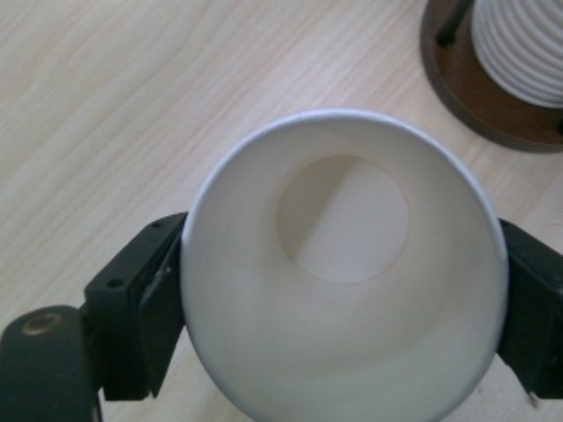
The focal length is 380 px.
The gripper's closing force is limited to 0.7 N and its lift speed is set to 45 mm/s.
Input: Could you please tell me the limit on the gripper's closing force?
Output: 0.7 N
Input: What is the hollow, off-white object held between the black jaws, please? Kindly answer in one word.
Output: Cup
Input: how far between the surface at (120, 329) and the white paper cup at (342, 271)
Round it.
Output: 0.08 m
Input: What's the distance from my viewpoint to the surface at (206, 29)? Round it.
Output: 0.18 m
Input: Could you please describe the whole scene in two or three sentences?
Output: An empty off-white cup is held between the black jaws of a gripper, with its open end facing the camera. Below it is a pale surface with a wood-grain pattern. In the top right corner, a ridged white object sits by a dark brown rounded base with a black rod.
Input: Of the surface at (489, 148) and the surface at (120, 329), is the latter farther from the camera? (Y/N)
Output: N
Input: Of the two, the surface at (20, 37) and the white paper cup at (342, 271), which is closest to the camera?
Output: the white paper cup at (342, 271)
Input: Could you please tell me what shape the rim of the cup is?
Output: The rim of the cup is round.
